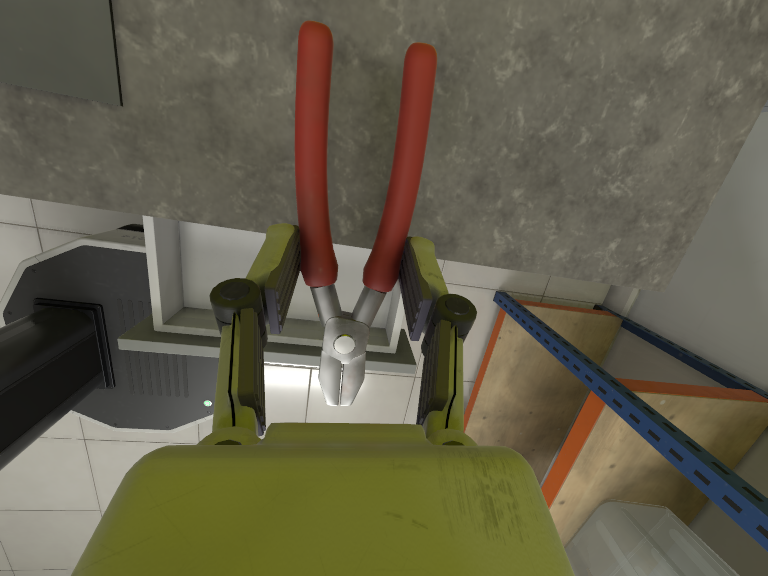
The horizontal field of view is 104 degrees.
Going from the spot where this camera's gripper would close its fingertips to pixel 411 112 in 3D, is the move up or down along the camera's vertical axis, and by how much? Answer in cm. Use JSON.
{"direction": "up", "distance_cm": 6.1}

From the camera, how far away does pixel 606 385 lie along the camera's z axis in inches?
24.11

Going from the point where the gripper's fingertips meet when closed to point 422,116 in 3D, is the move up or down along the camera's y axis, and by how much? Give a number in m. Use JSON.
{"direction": "up", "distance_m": 0.060}

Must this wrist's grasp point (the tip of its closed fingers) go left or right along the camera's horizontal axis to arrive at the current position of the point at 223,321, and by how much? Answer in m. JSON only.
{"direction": "left", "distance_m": 0.036}

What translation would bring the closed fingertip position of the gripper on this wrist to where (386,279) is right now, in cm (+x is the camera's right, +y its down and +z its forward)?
(1.6, 0.5, 0.6)

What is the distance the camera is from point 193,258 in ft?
1.495

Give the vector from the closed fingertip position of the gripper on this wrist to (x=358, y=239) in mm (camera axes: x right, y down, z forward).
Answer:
(-3, -25, 74)

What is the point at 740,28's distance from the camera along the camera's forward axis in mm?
186

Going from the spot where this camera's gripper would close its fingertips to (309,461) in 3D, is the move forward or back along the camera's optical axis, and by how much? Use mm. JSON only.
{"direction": "back", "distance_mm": 85}

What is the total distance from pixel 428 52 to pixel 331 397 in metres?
0.165

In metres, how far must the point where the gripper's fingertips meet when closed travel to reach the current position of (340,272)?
0.357

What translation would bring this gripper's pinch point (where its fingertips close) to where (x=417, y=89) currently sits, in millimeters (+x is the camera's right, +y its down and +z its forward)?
(28, -69, -18)

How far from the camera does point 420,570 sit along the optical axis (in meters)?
0.042

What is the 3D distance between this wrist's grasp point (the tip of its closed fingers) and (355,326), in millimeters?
33

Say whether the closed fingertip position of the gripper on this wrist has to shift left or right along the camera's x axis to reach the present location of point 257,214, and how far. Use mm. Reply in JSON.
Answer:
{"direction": "left", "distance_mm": 68}

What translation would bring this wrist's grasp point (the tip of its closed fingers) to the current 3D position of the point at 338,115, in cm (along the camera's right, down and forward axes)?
(-1.3, -9.5, 4.6)

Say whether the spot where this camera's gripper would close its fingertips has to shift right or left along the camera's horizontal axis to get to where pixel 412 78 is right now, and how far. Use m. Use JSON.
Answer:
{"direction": "right", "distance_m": 0.026}

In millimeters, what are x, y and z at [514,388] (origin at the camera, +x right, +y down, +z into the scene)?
(490, 377, 1128)
